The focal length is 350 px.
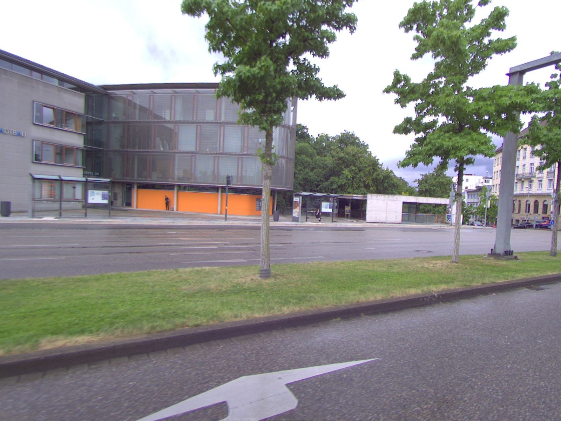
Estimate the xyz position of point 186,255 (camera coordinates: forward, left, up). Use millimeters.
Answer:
(11423, 3070, -1396)

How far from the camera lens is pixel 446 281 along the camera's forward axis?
6748 mm

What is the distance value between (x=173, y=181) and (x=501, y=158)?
34689mm

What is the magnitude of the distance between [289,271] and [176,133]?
114 ft

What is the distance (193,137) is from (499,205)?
33.2 m

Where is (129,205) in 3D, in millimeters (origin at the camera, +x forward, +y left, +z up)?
(42647, 18106, 632)

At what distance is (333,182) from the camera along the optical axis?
152ft

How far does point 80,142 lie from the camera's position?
3552 cm

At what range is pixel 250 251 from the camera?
12.7 m

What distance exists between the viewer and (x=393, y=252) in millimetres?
13739

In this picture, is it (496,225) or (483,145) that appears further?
(496,225)

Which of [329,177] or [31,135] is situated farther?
[329,177]

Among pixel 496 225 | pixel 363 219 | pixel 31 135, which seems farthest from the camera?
pixel 363 219

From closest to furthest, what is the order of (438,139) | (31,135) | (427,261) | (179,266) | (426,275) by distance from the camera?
(426,275) → (179,266) → (438,139) → (427,261) → (31,135)

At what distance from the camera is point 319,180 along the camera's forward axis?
49.8 metres

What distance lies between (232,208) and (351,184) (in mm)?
16598

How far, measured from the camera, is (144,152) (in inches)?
1565

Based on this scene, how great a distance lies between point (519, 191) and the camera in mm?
70390

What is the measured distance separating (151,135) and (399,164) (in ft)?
118

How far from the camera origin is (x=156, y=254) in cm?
1124

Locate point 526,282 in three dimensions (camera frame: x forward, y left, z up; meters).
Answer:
(7.45, -5.52, -1.55)

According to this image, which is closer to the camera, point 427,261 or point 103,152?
point 427,261

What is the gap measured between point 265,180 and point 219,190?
3306 centimetres
